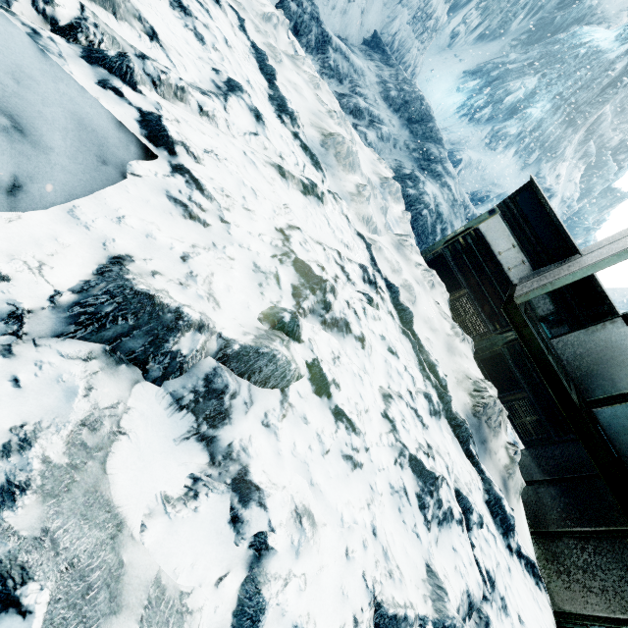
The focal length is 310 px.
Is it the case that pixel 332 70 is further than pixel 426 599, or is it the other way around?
pixel 332 70

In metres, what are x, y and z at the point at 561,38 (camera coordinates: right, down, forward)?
(22.16, -24.61, 28.08)

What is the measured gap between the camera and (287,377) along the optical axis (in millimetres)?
2195

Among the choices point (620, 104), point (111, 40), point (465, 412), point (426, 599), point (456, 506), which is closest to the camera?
point (426, 599)

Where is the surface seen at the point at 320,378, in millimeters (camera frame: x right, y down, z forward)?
(52, 523, 2555)

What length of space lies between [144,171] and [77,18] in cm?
139

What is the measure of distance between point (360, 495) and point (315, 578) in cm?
83

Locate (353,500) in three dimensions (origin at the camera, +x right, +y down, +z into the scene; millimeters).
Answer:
(295, 1387, 2330)

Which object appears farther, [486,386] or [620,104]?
[620,104]

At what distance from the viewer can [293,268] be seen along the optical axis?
3180 millimetres

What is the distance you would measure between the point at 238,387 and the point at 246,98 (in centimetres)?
455

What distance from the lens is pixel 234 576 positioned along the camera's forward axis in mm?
1423

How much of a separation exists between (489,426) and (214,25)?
9507 mm

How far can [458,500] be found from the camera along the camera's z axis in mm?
3924

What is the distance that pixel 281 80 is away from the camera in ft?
26.1

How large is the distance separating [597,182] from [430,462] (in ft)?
167

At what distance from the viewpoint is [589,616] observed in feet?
16.6

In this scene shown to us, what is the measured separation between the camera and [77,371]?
1.32 meters

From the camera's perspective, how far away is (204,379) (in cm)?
180

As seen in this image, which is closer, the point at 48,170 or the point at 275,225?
the point at 48,170

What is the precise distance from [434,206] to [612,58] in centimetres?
2829

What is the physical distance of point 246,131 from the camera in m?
4.39

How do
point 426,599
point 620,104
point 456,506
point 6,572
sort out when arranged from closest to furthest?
point 6,572 < point 426,599 < point 456,506 < point 620,104
